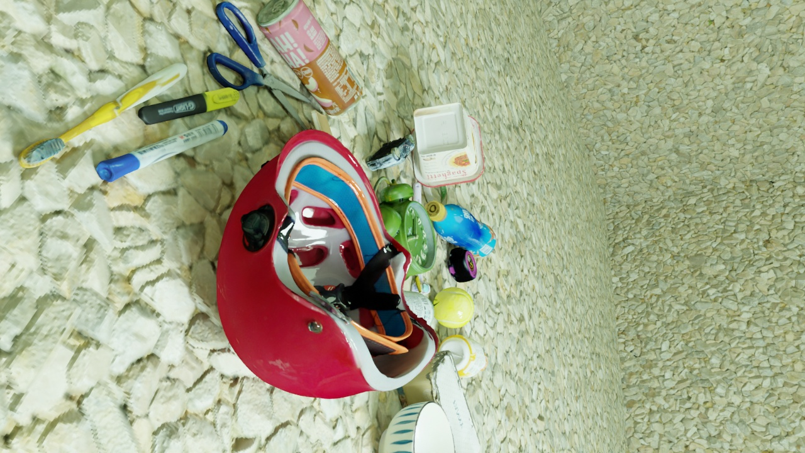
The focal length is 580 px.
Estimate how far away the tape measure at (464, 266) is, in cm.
101.8
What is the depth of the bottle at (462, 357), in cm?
92.0
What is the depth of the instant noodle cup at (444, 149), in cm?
91.5
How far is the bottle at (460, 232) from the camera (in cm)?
100.6
